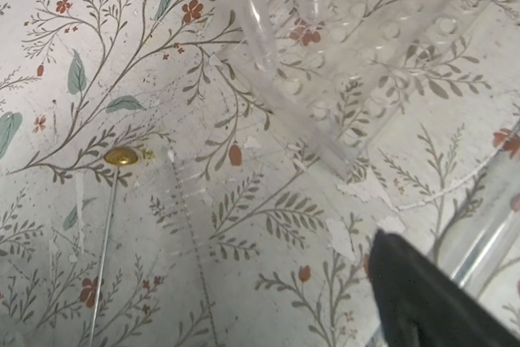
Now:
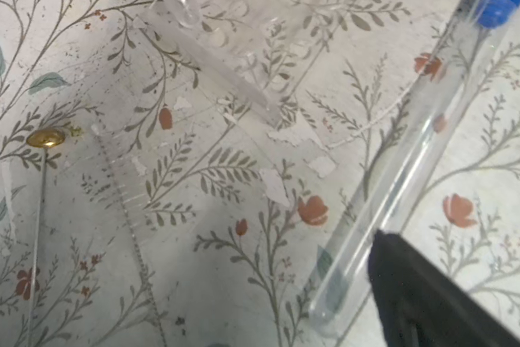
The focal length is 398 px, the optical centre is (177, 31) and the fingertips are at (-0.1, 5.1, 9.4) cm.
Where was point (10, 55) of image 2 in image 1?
[91, 74]
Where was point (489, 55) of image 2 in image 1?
out of view
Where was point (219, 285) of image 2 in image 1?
[278, 327]
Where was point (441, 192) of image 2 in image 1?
[516, 273]
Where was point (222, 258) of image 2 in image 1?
[283, 301]
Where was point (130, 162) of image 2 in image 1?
[198, 192]
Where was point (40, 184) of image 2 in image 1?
[110, 199]
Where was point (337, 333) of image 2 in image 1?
out of view
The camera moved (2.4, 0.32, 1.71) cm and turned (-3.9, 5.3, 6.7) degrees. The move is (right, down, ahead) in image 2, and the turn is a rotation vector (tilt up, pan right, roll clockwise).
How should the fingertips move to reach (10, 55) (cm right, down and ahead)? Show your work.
In image 1: (91, 74)
Lens distortion: small
With the camera's turn undone = (91, 74) rotated by (3.9, -5.3, -6.7) degrees = (56, 60)
Disparity in x = 56 - 10 = 46 px
Pixels from centre = 56 - 177 = -121 px
Depth = (focal length · move right - pixels from centre · move ahead) / disparity = (398 · 2.4 - (-121) · 1.71) / 46 = (955.2 - (-206.91)) / 46 = 1162.11 / 46 = 25.3 cm
Right of the camera = (x - centre x) · depth / focal length = (10 - 177) · 25.3 / 398 = -10.6 cm
Down from the camera = (y - centre y) · depth / focal length = (55 - 31) · 25.3 / 398 = 1.5 cm
From the fingertips = (right, down, depth) - fingertips = (-10.6, 1.5, 25.3) - (-0.1, 5.1, 9.4) = (-10.5, -3.6, 15.9) cm
Between the fingers? no
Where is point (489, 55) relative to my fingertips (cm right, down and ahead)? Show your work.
In image 1: out of view, so can't triangulate
Depth by eye ≈ 17.6 cm
Right of the camera = (x - centre x) · depth / focal length = (489 - 177) · 17.6 / 398 = 13.8 cm
Down from the camera = (y - centre y) · depth / focal length = (55 - 31) · 17.6 / 398 = 1.1 cm
From the fingertips = (right, down, depth) - fingertips = (13.8, 1.1, 17.6) - (-0.1, 5.1, 9.4) = (13.9, -4.0, 8.2) cm
Between the fingers? no
